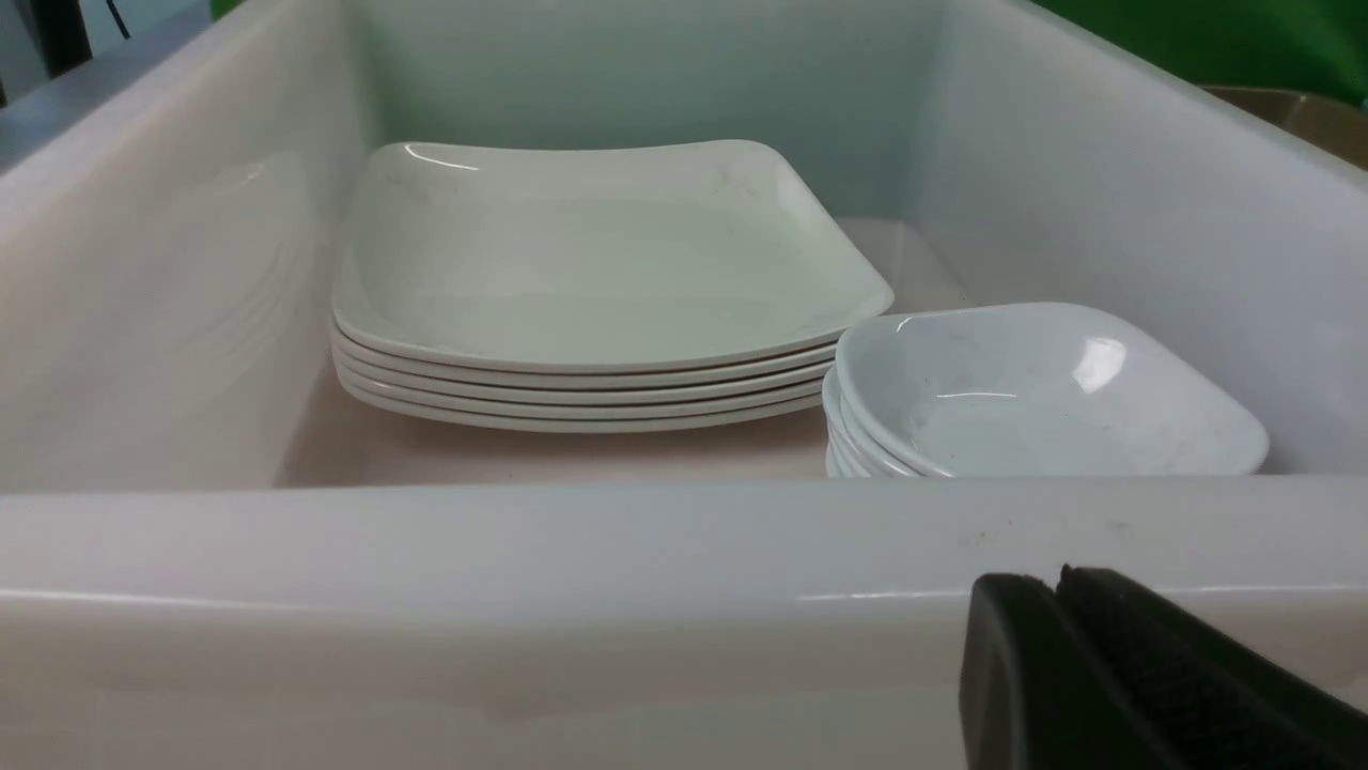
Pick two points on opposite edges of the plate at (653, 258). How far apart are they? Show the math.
Real size: about 22.2 cm
Edges: (340, 260), (861, 255)
Size in the image = sqrt((861 - 340)^2 + (260 - 255)^2) = 521 px
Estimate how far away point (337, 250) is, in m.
0.431
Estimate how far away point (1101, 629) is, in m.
0.102
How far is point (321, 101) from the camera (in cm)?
42.8
